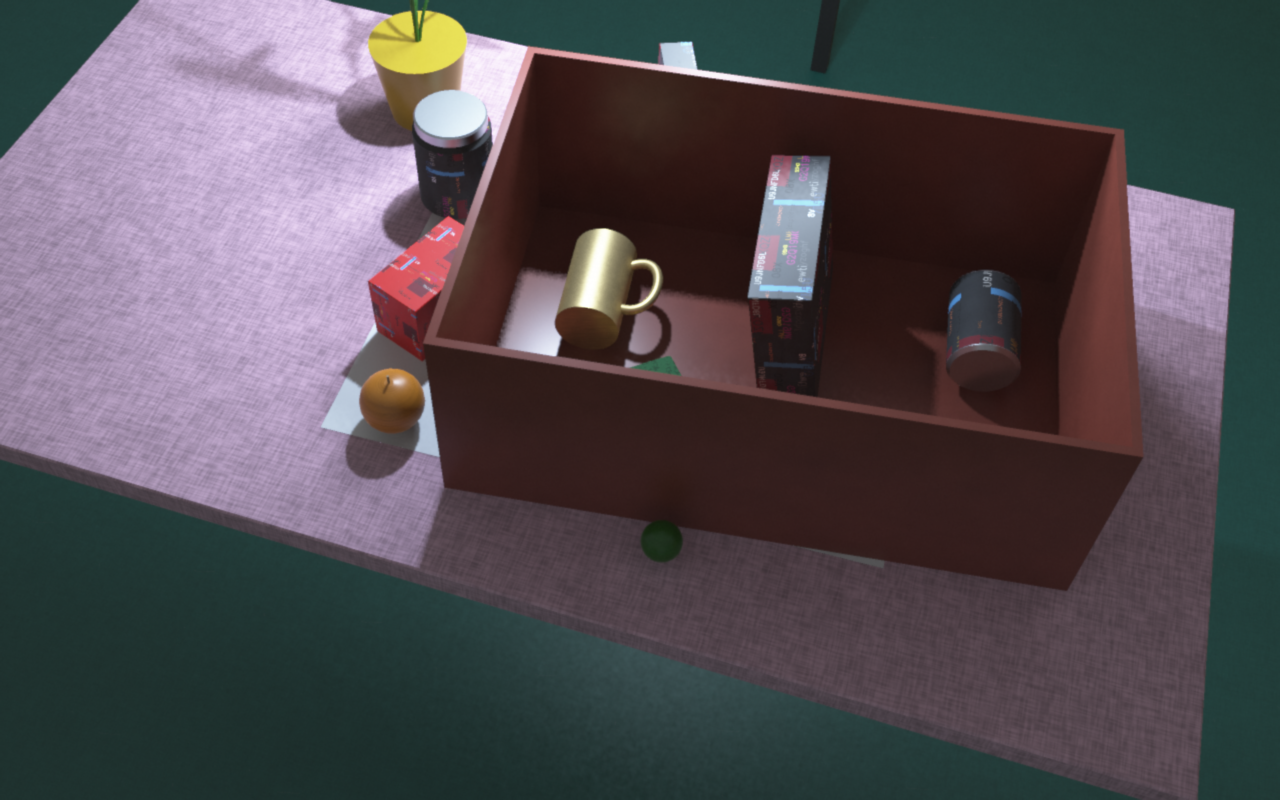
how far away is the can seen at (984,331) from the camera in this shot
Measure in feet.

Roughly 4.5 ft.

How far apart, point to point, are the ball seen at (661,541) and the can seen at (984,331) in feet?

Roughly 1.3 ft.

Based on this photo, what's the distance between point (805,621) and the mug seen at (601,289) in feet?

Roughly 1.3 ft.

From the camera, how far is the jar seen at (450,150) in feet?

Roughly 4.8 ft.

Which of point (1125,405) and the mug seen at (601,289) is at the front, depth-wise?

Point (1125,405).

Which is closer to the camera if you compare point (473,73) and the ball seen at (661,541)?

The ball seen at (661,541).

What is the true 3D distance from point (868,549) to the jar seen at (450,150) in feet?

Roughly 2.0 ft.

